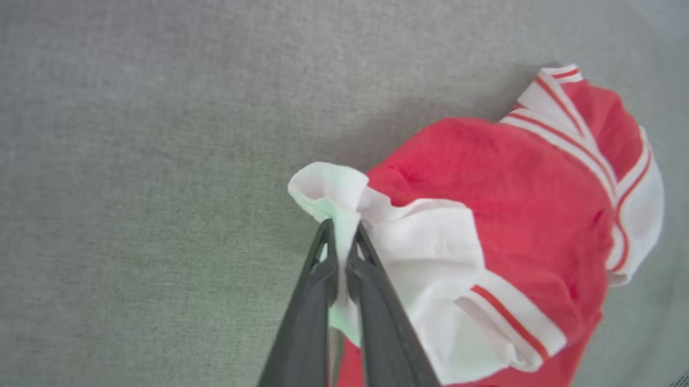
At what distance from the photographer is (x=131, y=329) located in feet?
0.39

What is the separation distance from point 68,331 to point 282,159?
0.13m

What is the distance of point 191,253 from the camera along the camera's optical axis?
0.12 metres

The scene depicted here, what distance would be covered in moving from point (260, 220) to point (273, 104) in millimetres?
59

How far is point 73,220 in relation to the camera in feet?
0.36

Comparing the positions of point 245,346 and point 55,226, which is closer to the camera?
point 55,226

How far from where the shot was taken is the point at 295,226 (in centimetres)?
13.8

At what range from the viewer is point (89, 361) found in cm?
11.5

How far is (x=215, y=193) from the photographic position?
0.412 ft

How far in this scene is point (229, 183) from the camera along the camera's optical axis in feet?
0.42

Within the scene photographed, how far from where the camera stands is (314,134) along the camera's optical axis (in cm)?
13.7

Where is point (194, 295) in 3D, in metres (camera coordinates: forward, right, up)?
(0.126, -0.073, -0.053)

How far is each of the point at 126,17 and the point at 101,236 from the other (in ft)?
0.33

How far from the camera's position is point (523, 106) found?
17.2 cm

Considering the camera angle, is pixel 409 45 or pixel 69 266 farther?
pixel 409 45

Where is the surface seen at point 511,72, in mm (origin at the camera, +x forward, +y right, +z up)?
(172, 111, 75)

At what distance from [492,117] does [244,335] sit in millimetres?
195

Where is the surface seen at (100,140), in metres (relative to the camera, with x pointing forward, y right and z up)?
(0.111, -0.107, 0.020)

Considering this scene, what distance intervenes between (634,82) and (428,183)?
0.26m

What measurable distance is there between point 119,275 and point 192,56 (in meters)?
0.11
